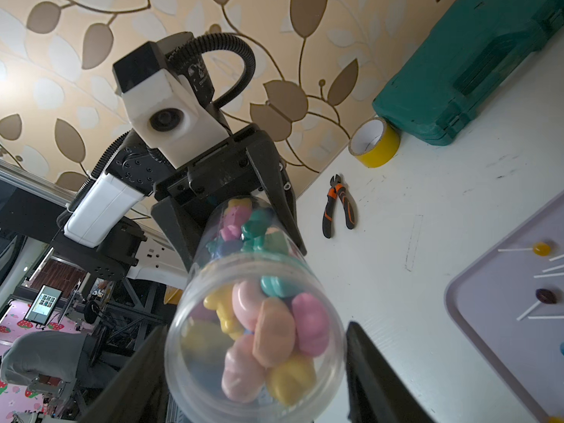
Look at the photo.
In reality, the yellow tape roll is 10 cm wide.
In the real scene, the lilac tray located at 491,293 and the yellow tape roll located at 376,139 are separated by 33 cm, point to point.
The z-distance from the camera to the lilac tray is 30 cm.
